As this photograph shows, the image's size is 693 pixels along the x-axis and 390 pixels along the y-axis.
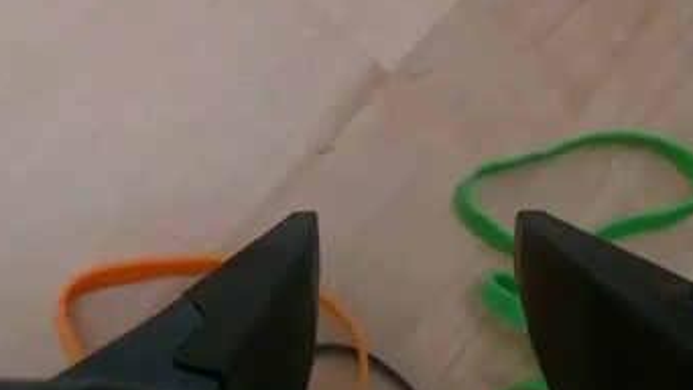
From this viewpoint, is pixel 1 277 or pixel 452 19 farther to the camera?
pixel 452 19

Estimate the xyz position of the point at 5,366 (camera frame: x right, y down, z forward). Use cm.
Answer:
(-7.3, 3.6, 14.5)

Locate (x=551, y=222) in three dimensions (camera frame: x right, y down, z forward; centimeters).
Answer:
(3.1, 0.4, 10.1)

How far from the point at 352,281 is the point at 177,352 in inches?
4.03

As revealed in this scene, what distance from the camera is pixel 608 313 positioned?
77mm

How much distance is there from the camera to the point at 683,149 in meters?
0.188

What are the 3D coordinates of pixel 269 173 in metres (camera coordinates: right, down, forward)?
(-0.019, -0.006, 0.163)

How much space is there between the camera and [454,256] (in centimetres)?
17.1

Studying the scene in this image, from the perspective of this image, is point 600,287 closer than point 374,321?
Yes

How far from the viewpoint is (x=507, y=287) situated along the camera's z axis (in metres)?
0.173

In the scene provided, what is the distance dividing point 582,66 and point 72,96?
0.138m

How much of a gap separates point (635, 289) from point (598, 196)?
11.3cm

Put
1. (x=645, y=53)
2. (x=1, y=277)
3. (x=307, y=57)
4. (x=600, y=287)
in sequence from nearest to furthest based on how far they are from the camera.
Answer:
1. (x=600, y=287)
2. (x=1, y=277)
3. (x=307, y=57)
4. (x=645, y=53)

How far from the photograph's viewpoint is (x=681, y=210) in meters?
0.187

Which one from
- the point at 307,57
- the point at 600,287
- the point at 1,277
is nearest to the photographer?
the point at 600,287

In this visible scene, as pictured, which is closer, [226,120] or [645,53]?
[226,120]

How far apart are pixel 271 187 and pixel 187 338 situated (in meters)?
0.098

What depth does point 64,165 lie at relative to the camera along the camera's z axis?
15.2cm

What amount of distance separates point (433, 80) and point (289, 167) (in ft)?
0.152

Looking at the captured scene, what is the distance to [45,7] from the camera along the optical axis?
0.156 meters

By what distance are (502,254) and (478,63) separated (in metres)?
0.052

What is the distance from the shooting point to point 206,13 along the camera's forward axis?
164mm

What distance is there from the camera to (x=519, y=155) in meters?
0.179
